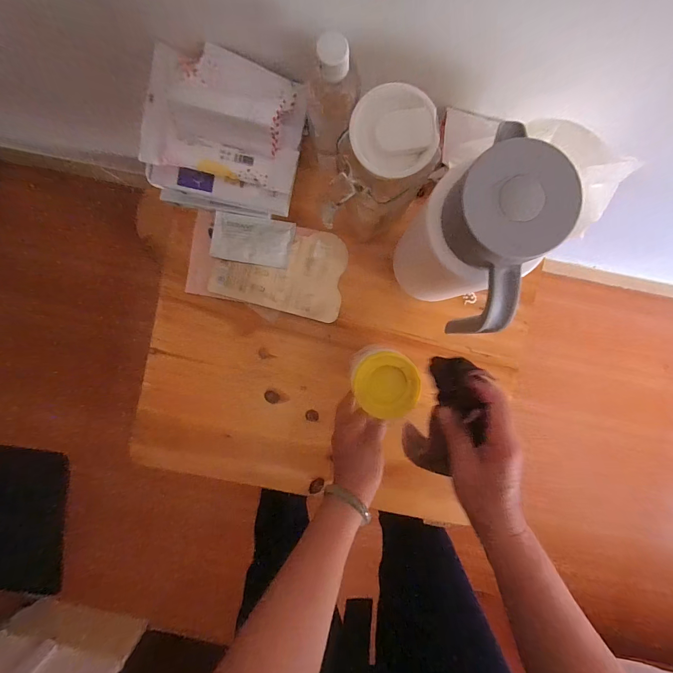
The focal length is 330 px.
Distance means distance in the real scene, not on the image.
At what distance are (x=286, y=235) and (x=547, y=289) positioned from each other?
96.3 centimetres

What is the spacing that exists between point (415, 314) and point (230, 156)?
0.323m

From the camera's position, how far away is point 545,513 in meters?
1.203

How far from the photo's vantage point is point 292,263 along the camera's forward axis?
498 mm

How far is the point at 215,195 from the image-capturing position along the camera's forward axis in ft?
1.422

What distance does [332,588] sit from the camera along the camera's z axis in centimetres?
31.3

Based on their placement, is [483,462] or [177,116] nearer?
[483,462]

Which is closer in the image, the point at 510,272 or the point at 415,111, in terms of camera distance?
the point at 510,272

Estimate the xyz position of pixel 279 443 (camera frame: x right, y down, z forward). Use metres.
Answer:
(-0.089, 0.168, 0.512)

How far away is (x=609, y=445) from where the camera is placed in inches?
45.18

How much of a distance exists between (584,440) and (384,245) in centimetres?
117.8

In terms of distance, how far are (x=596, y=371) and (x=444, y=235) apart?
1.170 metres

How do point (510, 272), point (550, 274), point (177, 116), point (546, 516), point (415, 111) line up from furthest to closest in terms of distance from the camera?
point (546, 516) → point (550, 274) → point (177, 116) → point (415, 111) → point (510, 272)

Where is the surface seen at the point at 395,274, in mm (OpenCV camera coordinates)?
(87, -92, 486)

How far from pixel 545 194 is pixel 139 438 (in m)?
0.582

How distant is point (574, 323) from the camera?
1.097 metres

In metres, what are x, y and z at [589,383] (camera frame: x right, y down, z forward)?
(0.877, 0.161, 1.137)

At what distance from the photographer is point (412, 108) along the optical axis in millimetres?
288

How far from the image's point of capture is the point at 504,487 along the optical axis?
0.929 feet

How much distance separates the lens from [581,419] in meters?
1.160

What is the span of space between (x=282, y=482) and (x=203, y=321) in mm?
279

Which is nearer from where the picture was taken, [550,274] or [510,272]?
[510,272]

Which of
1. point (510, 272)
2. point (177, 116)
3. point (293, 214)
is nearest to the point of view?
point (510, 272)
